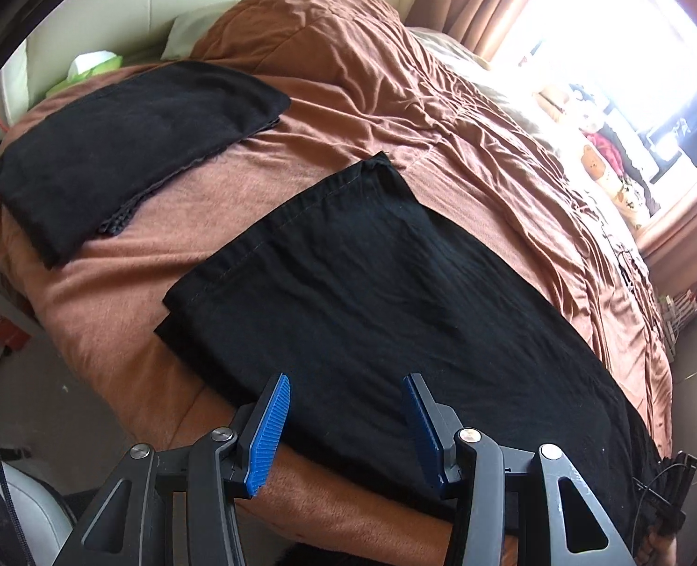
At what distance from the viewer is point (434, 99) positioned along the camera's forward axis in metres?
0.480

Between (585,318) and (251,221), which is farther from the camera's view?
(585,318)

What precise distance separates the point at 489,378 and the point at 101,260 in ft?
0.978

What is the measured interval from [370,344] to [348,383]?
31 millimetres

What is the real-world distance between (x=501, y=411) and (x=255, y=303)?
0.203 meters

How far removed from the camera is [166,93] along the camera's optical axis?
226 mm

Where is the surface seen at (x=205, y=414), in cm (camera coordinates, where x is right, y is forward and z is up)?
(-7.7, 13.0, -7.0)

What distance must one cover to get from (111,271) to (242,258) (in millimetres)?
90

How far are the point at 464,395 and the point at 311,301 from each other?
13.0cm

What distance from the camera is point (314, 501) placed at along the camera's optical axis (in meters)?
0.123

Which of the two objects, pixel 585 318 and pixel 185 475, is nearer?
pixel 185 475

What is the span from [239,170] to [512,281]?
0.302m

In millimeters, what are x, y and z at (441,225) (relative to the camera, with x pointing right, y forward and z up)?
(97, 285, 60)

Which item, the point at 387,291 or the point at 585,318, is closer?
the point at 387,291

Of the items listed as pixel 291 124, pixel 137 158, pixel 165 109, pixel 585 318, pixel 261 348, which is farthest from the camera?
pixel 585 318

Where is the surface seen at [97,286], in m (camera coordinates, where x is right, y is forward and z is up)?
(-0.158, 0.131, 0.001)

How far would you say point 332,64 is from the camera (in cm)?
34.0

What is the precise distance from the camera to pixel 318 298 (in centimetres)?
17.6

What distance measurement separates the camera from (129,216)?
0.566ft

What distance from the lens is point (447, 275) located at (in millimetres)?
245

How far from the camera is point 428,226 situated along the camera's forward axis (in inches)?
10.97

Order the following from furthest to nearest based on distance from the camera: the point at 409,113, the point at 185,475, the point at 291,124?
the point at 409,113 → the point at 291,124 → the point at 185,475

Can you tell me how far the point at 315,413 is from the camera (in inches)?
5.55
